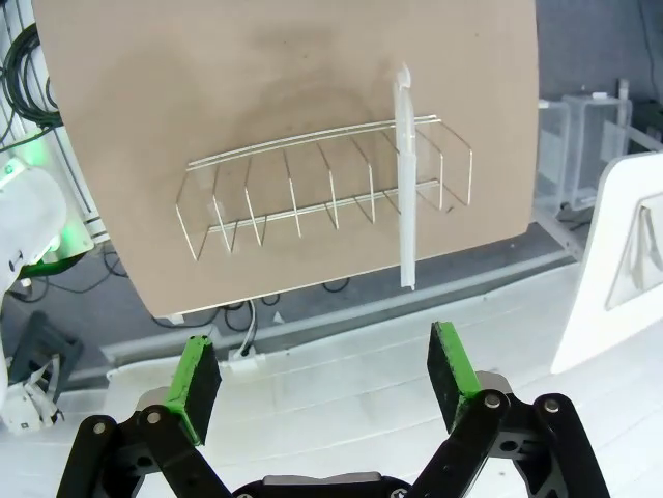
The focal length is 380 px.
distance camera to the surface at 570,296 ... 1.72 m
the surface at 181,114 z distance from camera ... 0.38 m
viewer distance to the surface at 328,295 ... 1.74 m
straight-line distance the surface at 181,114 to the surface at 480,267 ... 1.67 m
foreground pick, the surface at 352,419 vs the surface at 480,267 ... the surface at 352,419
